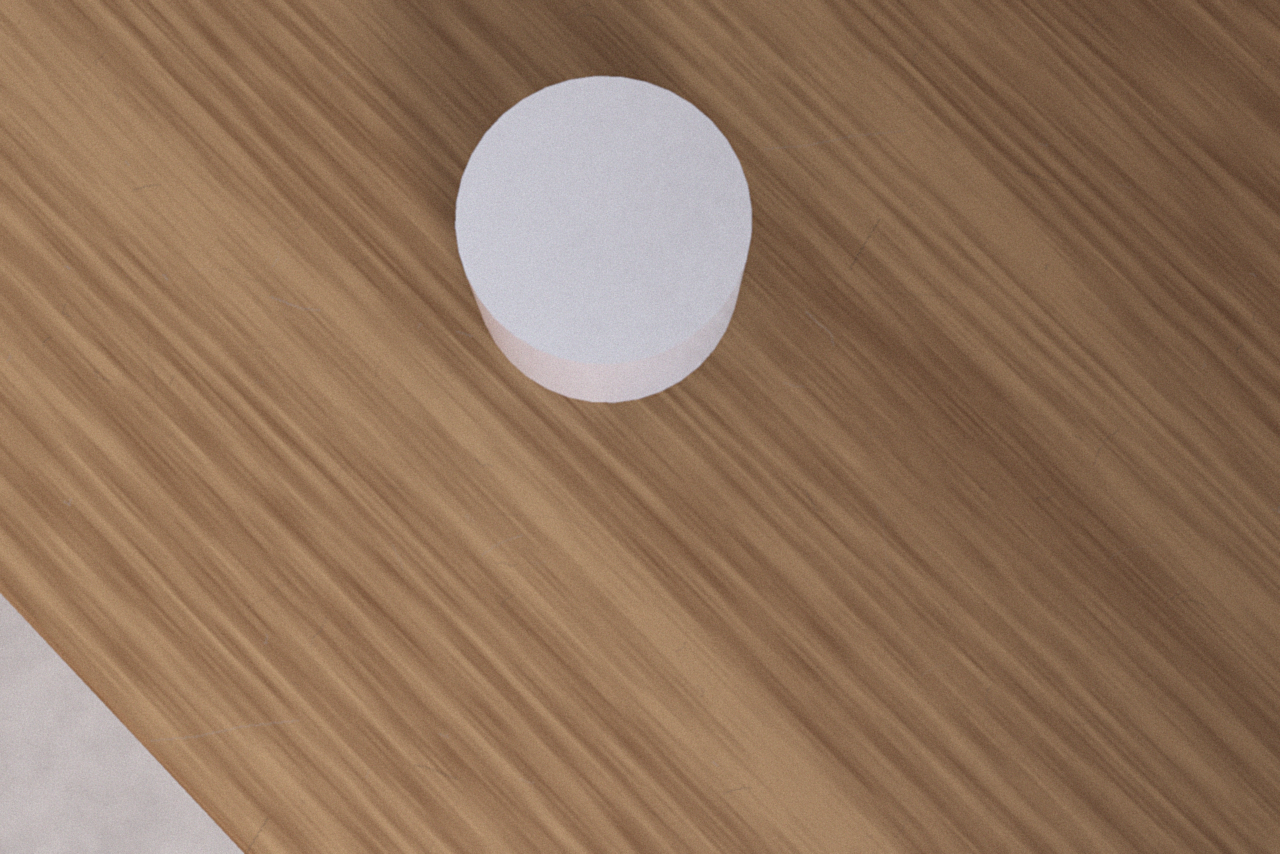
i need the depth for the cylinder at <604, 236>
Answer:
34.6 centimeters
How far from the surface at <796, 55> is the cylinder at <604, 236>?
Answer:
7.6 centimeters
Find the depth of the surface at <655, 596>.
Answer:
37.8 centimeters
